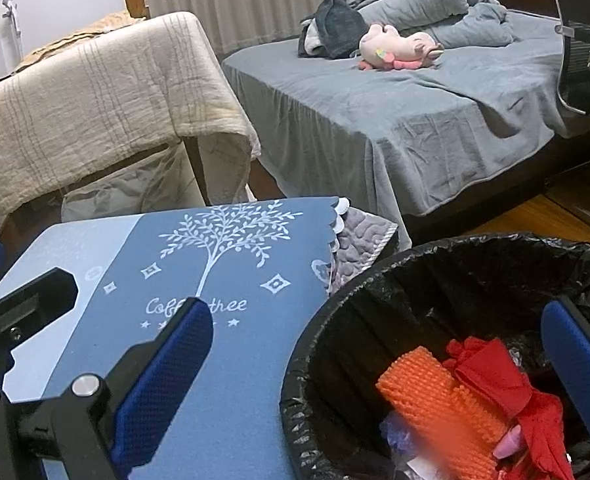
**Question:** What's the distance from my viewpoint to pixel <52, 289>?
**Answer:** 148 millimeters

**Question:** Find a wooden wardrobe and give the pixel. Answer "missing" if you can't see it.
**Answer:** missing

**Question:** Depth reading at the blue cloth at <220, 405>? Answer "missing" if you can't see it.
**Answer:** 334 millimeters

